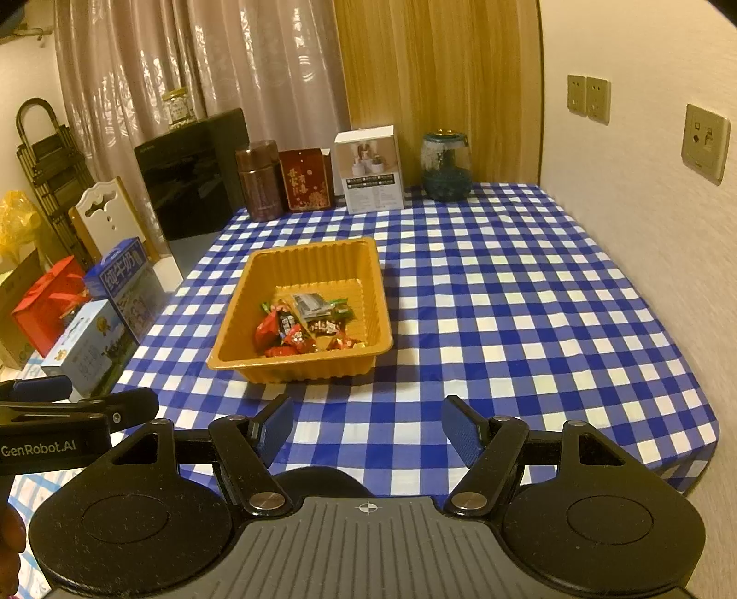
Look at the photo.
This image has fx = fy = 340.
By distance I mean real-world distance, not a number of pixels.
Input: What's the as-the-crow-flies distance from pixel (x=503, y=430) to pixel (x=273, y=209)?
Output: 83.5 cm.
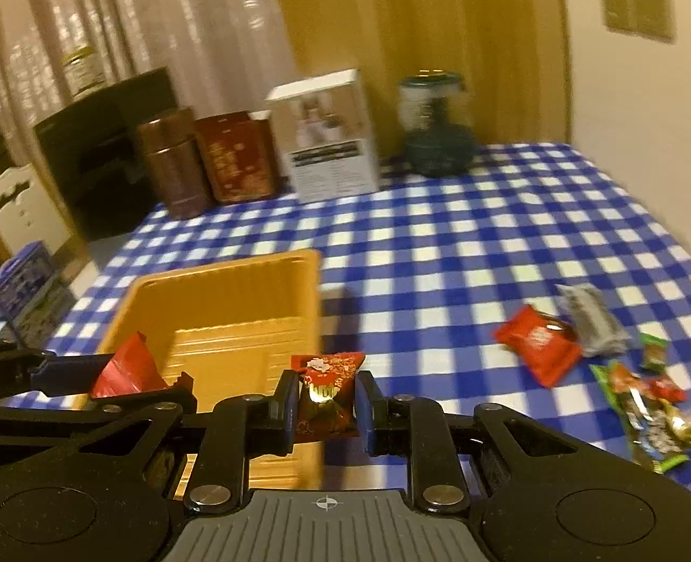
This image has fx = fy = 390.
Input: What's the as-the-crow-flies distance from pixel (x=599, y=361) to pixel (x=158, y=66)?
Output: 174.8 cm.
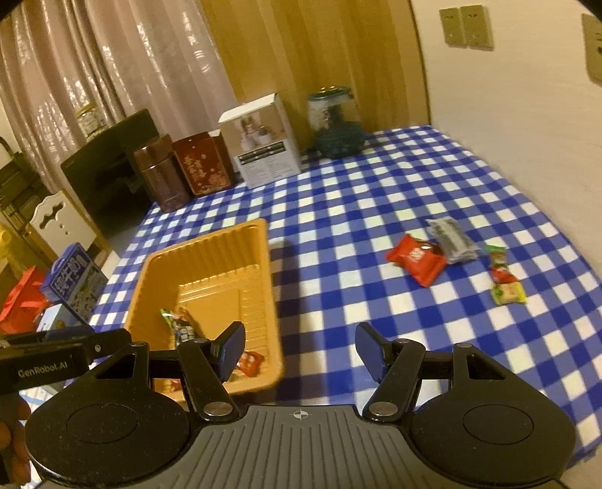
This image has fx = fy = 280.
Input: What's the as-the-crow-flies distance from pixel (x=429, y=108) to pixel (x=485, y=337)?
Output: 66.9 cm.
